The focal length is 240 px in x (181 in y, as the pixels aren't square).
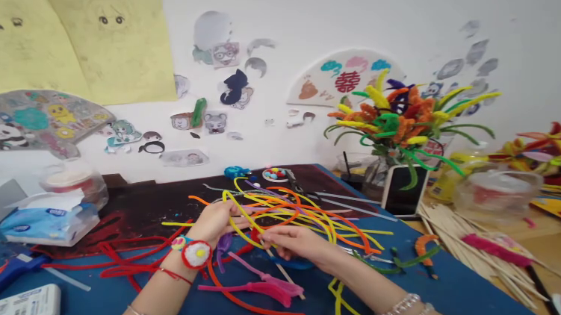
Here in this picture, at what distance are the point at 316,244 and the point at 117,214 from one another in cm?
42.5

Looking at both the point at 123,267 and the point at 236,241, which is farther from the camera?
the point at 236,241

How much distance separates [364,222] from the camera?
54.8 centimetres

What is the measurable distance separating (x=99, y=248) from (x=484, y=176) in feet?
2.613

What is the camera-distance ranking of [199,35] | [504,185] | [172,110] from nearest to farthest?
[199,35] < [172,110] < [504,185]

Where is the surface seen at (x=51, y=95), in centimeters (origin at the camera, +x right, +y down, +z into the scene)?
(-50.7, -19.0, 42.4)

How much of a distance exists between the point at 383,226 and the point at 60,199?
2.126ft

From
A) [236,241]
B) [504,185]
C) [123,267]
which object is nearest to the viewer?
[123,267]

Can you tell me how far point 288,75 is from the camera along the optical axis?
0.633 metres

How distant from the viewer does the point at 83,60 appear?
421 millimetres

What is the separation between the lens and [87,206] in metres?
0.389

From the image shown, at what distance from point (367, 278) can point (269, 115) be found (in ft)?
1.704

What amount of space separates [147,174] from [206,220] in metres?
0.430

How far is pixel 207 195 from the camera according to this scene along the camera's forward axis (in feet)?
1.908

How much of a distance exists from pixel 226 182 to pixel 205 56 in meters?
0.418

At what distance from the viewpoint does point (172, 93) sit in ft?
1.750

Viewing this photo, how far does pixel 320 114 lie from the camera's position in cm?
73.5

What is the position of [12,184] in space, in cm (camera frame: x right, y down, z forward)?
(-73.0, 9.8, 48.1)

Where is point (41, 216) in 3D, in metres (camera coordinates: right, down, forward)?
(-0.450, 0.150, 0.345)

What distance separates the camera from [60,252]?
338 millimetres

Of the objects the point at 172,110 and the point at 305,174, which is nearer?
the point at 172,110

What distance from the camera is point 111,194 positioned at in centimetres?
53.1
